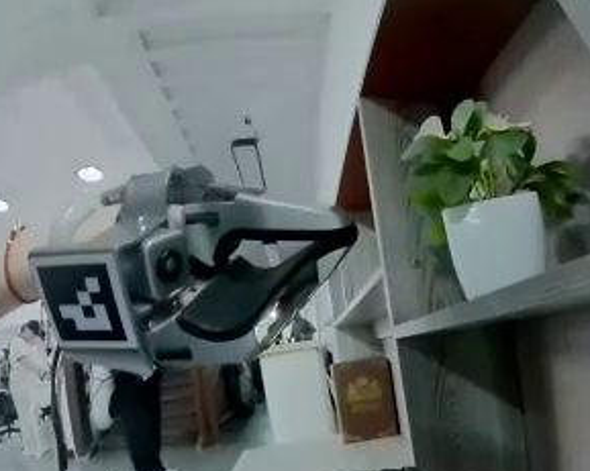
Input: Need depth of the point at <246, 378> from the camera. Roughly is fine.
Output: 4.1 m.
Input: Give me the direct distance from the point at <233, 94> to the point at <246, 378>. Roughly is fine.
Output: 3.4 m.
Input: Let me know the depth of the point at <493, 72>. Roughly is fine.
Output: 0.3 m.
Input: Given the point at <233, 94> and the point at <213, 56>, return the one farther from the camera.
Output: The point at <233, 94>.
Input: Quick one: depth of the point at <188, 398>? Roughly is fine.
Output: 2.8 m.
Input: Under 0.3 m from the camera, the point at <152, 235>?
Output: Yes.
